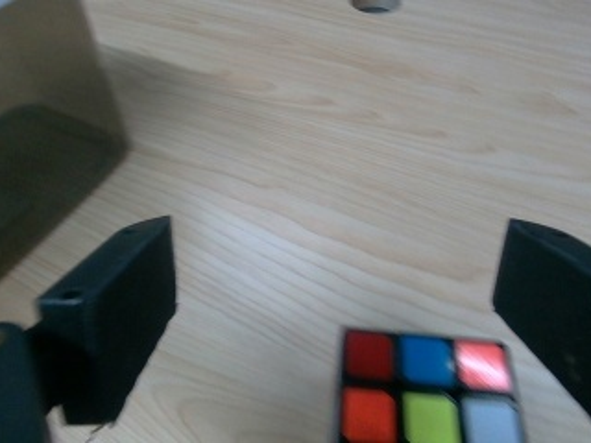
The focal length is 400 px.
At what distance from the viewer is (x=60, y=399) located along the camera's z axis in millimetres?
62

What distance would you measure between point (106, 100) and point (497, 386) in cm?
26.0

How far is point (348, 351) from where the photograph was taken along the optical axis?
0.434 ft

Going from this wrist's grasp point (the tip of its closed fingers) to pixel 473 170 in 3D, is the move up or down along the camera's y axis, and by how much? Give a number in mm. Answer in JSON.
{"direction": "up", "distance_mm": 39}

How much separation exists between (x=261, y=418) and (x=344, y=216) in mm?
117

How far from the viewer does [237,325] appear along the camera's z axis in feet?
0.657

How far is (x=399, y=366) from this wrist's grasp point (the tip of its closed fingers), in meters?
0.050

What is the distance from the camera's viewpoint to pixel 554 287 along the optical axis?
73mm

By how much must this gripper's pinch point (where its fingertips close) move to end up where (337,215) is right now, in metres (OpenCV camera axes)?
(0.016, -0.010, 0.127)

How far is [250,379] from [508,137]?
0.753 ft

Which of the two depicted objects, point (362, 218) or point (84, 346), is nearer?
point (84, 346)

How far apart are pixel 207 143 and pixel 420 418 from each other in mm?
220

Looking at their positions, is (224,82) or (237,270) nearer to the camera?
(237,270)

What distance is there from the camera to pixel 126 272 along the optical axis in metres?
0.068

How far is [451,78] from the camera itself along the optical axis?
316mm

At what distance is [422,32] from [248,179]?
0.226 meters

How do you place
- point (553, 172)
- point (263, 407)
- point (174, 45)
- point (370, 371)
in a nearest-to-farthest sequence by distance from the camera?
point (370, 371) < point (263, 407) < point (553, 172) < point (174, 45)

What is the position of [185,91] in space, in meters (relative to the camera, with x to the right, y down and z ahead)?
(-0.087, -0.103, 0.317)

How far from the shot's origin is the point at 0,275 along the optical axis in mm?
221

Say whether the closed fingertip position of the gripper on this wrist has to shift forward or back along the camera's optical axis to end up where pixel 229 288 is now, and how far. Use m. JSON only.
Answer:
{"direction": "forward", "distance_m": 0.100}

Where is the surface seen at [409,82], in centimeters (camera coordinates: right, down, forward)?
(8.9, -11.0, 31.5)

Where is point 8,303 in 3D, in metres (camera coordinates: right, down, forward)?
(-0.152, 0.044, 0.211)

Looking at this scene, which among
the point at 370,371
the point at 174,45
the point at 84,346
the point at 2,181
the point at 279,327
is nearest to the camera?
the point at 84,346

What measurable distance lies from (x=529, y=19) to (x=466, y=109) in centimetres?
15.5

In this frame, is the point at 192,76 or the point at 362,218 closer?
the point at 362,218

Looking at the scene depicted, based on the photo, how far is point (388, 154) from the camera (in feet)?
0.878

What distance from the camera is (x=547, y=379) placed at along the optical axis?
18.0 cm
